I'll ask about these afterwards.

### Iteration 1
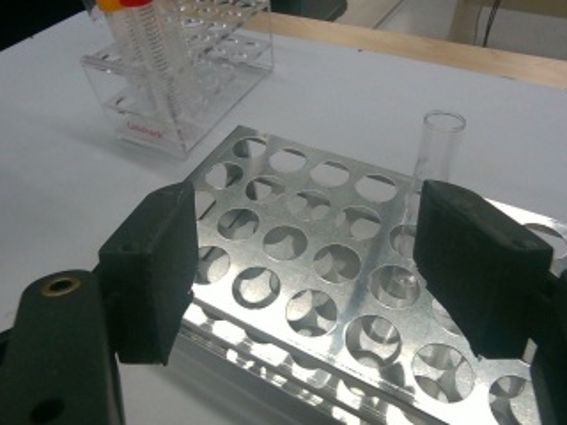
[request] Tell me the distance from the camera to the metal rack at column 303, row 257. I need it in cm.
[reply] Approximately 15.5cm.
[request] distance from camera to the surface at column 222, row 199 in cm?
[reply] Approximately 17.8cm.

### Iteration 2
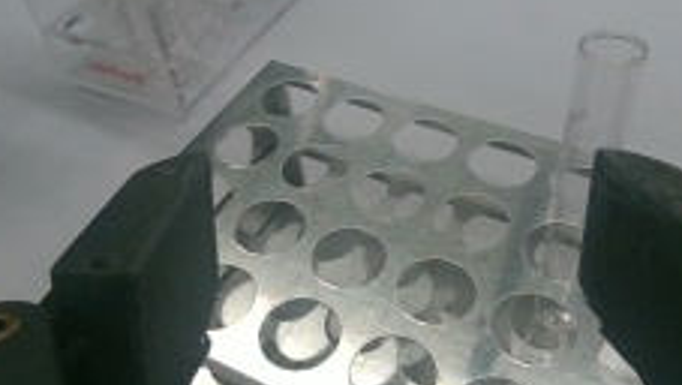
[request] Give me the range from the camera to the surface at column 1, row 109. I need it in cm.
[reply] Approximately 33.4cm.
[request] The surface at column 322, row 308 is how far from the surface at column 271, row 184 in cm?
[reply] Approximately 4.0cm.
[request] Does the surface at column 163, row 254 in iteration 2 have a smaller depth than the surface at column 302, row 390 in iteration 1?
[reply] Yes.
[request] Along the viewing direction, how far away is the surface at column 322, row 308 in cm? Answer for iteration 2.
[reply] Approximately 15.5cm.
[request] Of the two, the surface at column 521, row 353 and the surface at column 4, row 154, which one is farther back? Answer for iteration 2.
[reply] The surface at column 4, row 154.
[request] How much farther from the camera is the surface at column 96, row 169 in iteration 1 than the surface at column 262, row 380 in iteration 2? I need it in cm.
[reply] 16.9cm.
